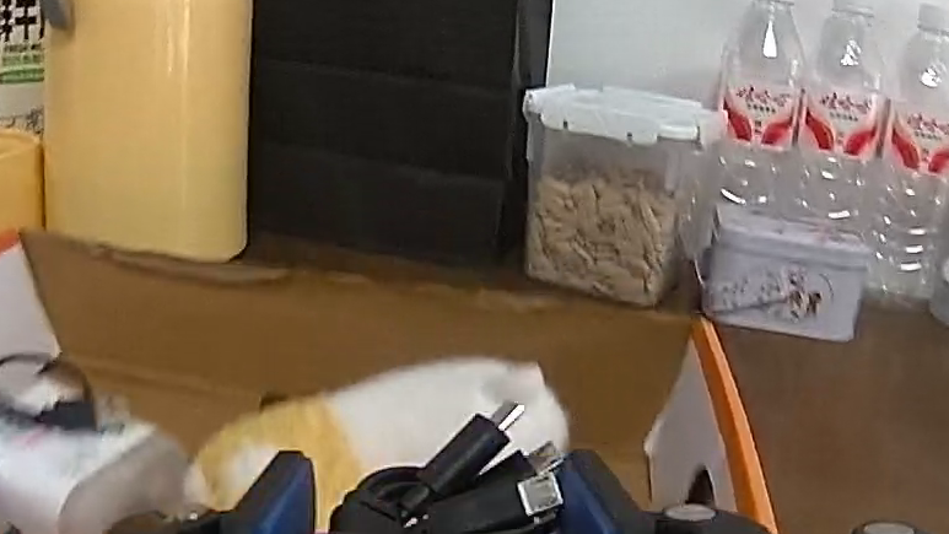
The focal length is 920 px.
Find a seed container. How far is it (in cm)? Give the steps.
Pixel: (610, 201)
Edges: (528, 190), (703, 203)
Size in pixels = √((703 − 528)² + (203 − 190)²) = 175 px
Physical size ≈ 11.7 cm
Distance = focal length × physical size ÷ size in pixels = 920 × 11.7 ÷ 175 = 61.5 cm
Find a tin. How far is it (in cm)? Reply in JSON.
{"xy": [786, 292], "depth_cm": 55.7}
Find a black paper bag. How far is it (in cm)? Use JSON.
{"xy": [393, 21], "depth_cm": 61.3}
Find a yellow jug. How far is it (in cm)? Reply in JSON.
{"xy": [151, 57], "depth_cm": 52.4}
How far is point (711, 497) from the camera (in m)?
0.293
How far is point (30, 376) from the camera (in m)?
0.321
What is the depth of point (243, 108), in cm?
58.9
